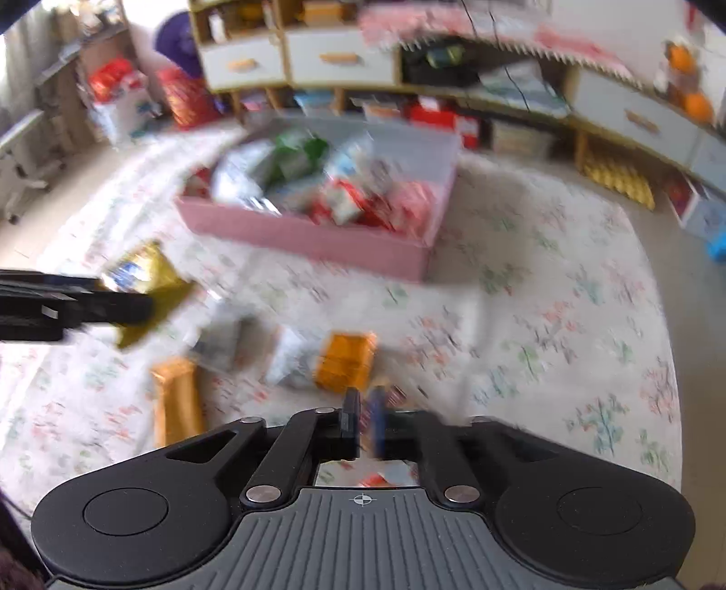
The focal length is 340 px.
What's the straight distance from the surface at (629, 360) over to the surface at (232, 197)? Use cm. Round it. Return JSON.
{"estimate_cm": 35}
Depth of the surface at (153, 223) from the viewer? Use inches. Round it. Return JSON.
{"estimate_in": 13}
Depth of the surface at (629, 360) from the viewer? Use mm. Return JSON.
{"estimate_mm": 204}
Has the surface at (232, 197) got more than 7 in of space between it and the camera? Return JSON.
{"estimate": true}
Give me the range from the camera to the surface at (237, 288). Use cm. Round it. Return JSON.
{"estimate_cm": 26}
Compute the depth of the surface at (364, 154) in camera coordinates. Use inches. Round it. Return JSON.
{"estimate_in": 11}
